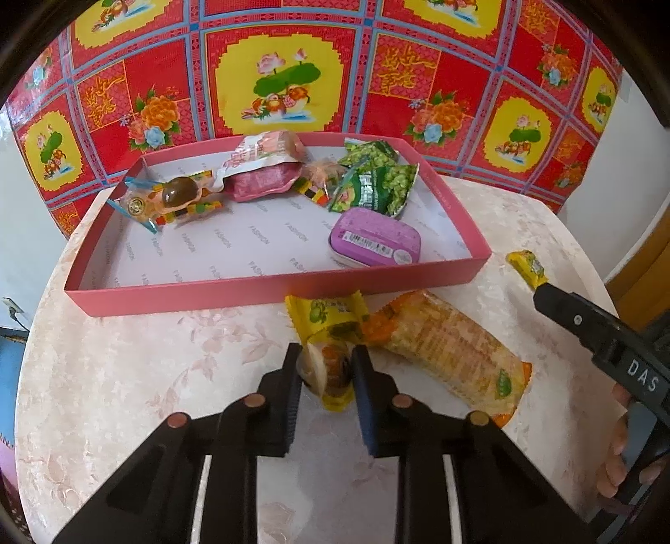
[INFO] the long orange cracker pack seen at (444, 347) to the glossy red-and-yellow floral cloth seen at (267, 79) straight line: 25.3 cm
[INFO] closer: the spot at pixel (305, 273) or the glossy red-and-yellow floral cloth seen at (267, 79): the spot at pixel (305, 273)
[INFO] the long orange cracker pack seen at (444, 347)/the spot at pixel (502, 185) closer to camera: the long orange cracker pack seen at (444, 347)
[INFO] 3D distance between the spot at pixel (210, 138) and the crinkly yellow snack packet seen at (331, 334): 23.2 cm
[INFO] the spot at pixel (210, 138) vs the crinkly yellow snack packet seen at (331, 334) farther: the spot at pixel (210, 138)
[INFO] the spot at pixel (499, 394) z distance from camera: 10.0 cm
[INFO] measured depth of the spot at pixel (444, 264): 14.1 cm
